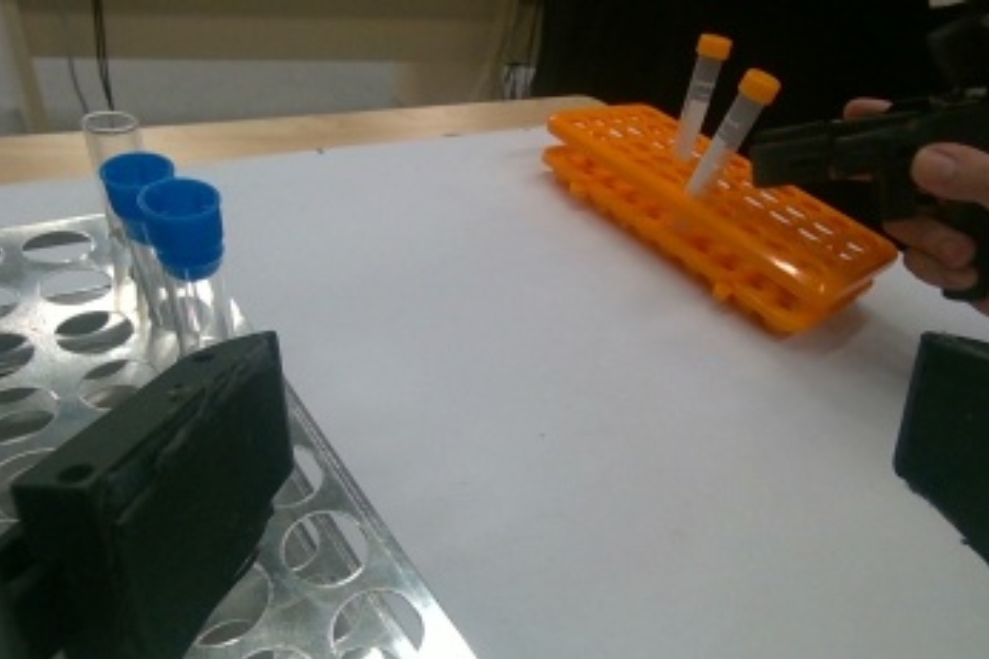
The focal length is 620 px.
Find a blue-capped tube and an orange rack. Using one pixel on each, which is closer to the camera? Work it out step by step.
Blue-capped tube: pixel (180, 201), depth: about 14.2 cm
Orange rack: pixel (785, 258), depth: about 37.2 cm
Compare the depths: 14.2 < 37.2
Closer: blue-capped tube
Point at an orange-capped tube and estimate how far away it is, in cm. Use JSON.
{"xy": [713, 47], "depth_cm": 40.8}
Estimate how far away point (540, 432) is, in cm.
28.4
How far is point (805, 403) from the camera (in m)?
0.345
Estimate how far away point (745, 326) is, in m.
0.392
